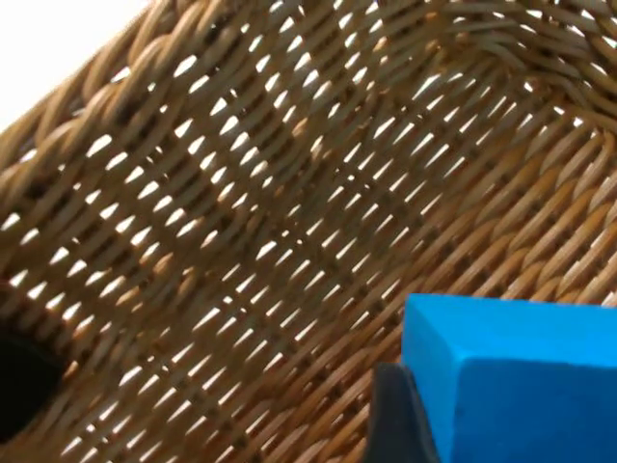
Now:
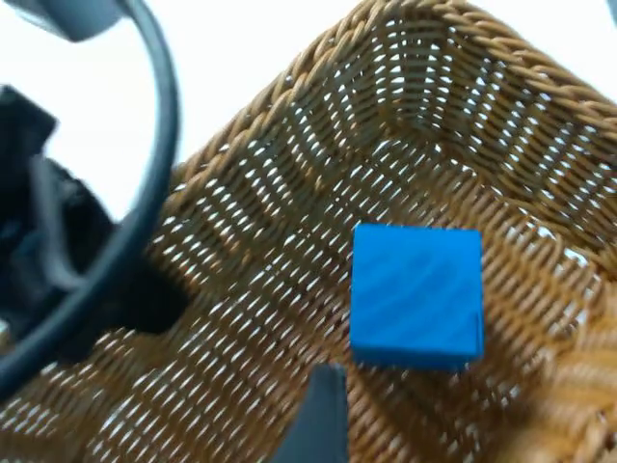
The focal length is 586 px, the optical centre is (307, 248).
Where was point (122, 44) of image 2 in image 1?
out of view
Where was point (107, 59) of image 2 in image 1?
out of view
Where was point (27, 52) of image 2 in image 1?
out of view
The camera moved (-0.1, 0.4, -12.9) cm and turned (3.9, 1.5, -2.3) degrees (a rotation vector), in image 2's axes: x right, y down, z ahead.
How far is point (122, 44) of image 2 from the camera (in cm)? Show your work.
Match in image 1: out of view, so can't triangulate
Depth by eye ~ 53.9 cm
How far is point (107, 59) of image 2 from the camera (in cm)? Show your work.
Match in image 1: out of view, so can't triangulate
Depth by eye ~ 53.3 cm
